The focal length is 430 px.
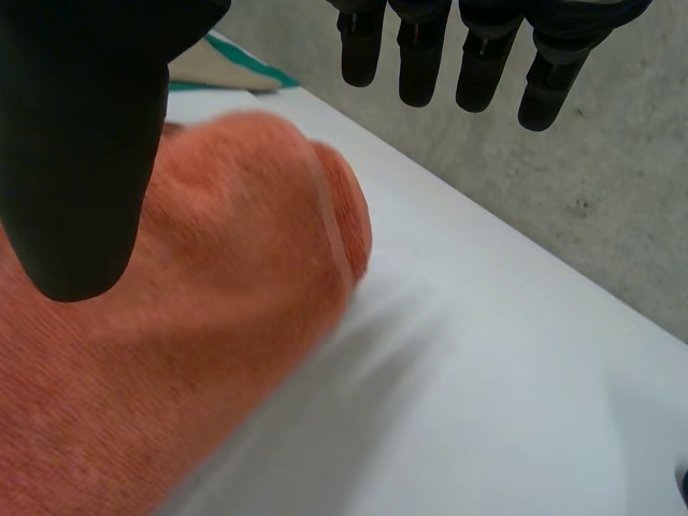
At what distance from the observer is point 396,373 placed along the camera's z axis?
27.5 centimetres

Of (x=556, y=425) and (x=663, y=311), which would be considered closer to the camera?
(x=556, y=425)

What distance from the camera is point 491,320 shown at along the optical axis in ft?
1.20

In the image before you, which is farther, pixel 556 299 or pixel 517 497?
pixel 556 299

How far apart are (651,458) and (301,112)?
0.56m

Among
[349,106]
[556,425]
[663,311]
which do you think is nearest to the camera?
[556,425]

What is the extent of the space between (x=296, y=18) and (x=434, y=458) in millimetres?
726

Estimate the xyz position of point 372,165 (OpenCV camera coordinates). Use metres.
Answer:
(0.043, -0.118, 0.560)

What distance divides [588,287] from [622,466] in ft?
0.94

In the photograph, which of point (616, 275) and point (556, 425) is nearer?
point (556, 425)

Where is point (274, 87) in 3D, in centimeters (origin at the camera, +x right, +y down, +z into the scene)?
(-10.0, -25.5, 64.5)

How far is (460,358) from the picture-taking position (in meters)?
0.31

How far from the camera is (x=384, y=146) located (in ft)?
2.12

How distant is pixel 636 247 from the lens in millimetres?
527

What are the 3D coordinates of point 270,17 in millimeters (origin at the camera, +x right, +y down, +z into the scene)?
(-126, -426, 757)

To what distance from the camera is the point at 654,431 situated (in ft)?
1.09

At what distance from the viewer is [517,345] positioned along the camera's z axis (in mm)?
351

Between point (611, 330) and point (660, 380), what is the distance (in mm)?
64

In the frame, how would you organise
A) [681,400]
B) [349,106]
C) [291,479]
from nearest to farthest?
1. [291,479]
2. [681,400]
3. [349,106]

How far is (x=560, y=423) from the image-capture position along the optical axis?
296 mm

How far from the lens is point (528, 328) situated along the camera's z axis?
0.38 metres

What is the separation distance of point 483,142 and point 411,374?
43.2cm

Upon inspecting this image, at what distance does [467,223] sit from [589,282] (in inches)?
7.12
